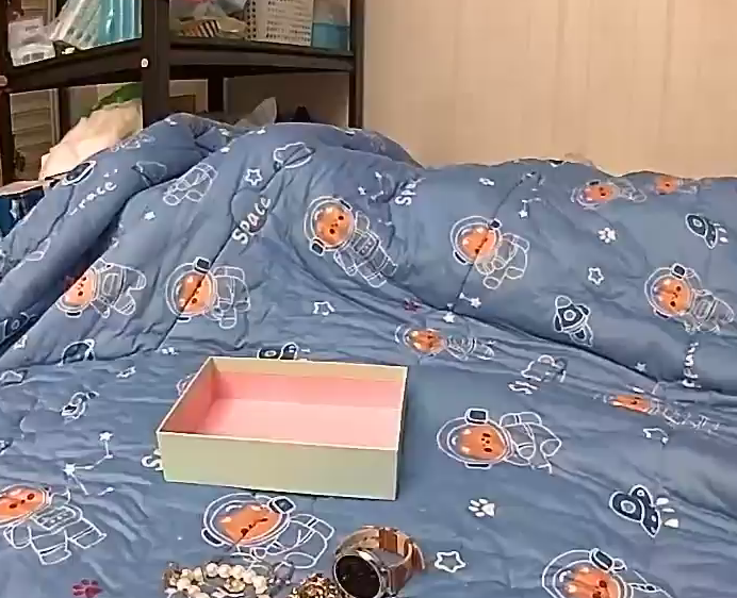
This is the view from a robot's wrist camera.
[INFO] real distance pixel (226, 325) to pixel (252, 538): 0.4 m
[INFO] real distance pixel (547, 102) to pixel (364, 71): 0.5 m
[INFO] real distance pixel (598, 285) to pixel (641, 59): 0.9 m
